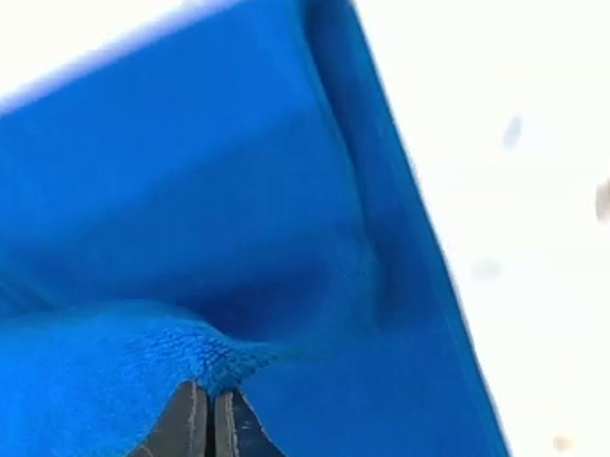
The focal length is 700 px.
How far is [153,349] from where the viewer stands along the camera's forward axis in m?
0.166

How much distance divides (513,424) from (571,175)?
89 mm

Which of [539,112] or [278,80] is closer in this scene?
[539,112]

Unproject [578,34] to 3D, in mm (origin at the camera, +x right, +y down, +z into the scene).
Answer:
(78, -55, 221)

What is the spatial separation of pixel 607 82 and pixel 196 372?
15.0cm

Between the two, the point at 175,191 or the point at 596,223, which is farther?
the point at 175,191

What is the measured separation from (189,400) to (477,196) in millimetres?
146

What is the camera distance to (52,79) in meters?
0.303

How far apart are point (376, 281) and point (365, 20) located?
8.9cm

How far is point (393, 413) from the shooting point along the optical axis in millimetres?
269

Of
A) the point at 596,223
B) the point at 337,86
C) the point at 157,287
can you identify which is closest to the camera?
the point at 596,223

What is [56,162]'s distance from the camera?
0.306 m

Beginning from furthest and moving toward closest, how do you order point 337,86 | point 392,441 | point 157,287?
point 157,287
point 392,441
point 337,86

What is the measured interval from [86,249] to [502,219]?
0.176 metres

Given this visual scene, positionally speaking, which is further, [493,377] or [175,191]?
[175,191]

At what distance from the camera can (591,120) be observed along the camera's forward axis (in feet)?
0.737

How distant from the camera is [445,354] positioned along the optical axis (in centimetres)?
25.6

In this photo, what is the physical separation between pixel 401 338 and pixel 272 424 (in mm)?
70

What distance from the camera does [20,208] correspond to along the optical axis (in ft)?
1.047

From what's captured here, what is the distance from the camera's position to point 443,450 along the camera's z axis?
0.264 m

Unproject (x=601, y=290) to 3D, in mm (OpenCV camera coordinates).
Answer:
(93, 20, 233)

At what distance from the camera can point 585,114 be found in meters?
0.225

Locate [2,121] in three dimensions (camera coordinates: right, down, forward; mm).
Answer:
(-139, -49, 315)
